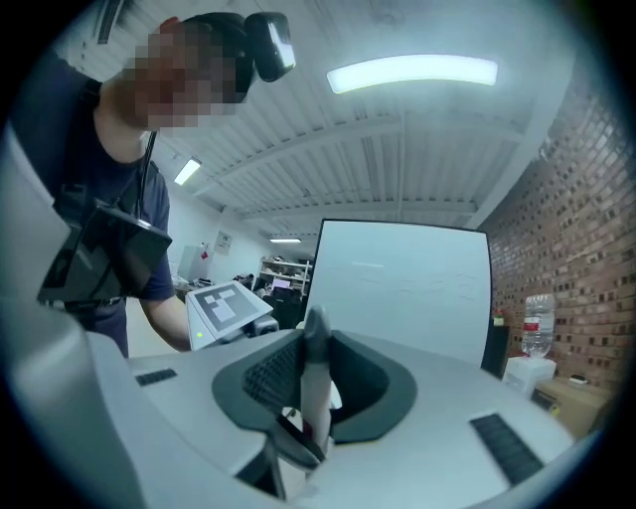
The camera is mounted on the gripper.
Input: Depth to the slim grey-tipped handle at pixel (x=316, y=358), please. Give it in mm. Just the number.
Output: 91
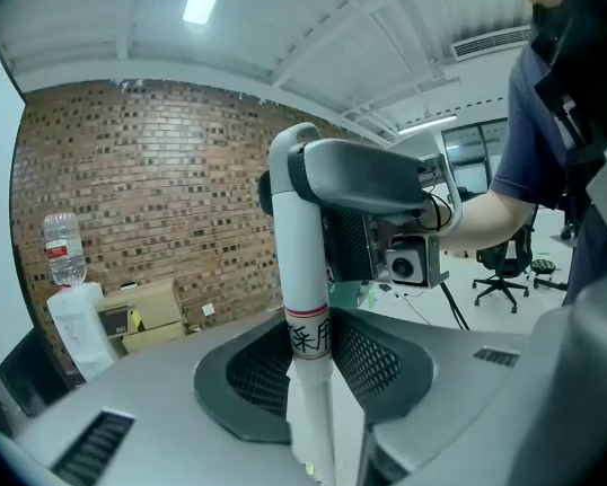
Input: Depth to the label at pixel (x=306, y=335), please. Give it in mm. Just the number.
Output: 91
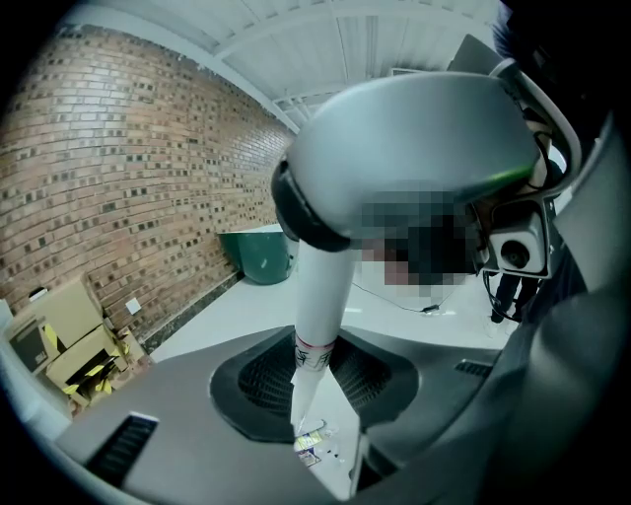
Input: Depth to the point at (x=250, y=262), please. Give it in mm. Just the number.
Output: 1333
